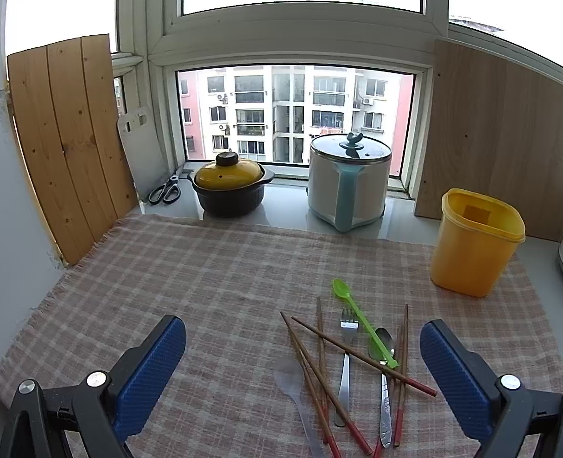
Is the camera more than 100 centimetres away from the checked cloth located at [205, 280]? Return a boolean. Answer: False
